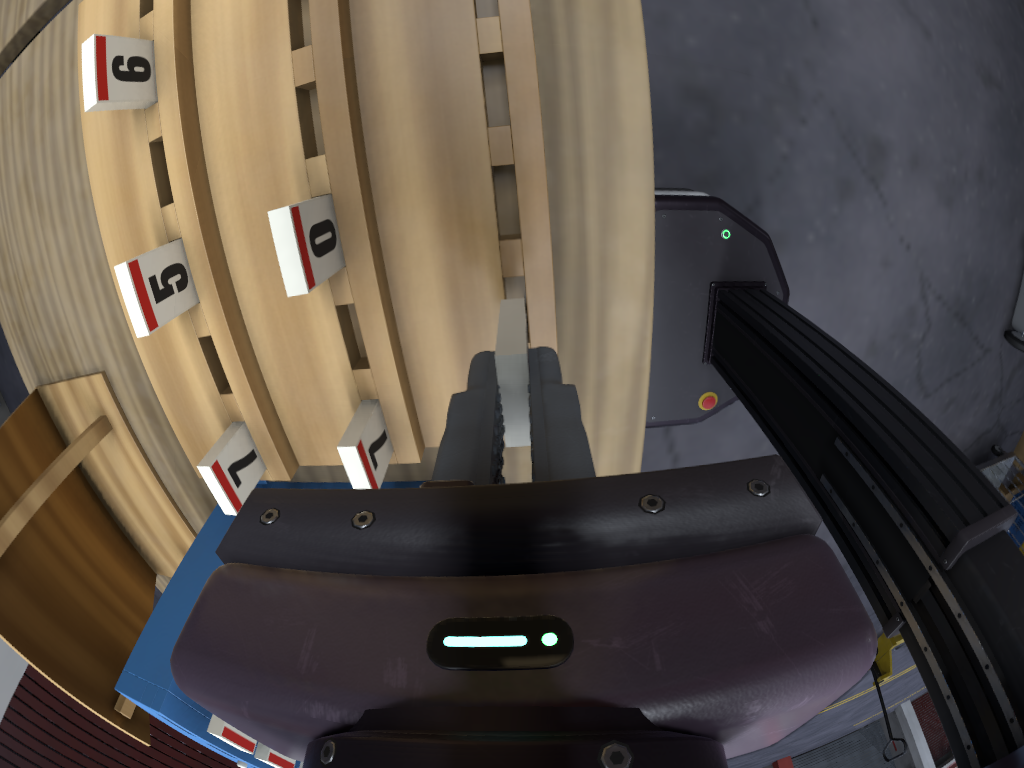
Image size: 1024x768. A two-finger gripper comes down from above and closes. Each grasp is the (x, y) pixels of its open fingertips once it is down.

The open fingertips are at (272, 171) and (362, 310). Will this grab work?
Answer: Yes

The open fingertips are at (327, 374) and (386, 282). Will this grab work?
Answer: No

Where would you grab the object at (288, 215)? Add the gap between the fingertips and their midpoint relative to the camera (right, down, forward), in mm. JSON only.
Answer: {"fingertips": [[313, 300], [336, 168]], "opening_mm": 63, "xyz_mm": [-85, -66, 175]}

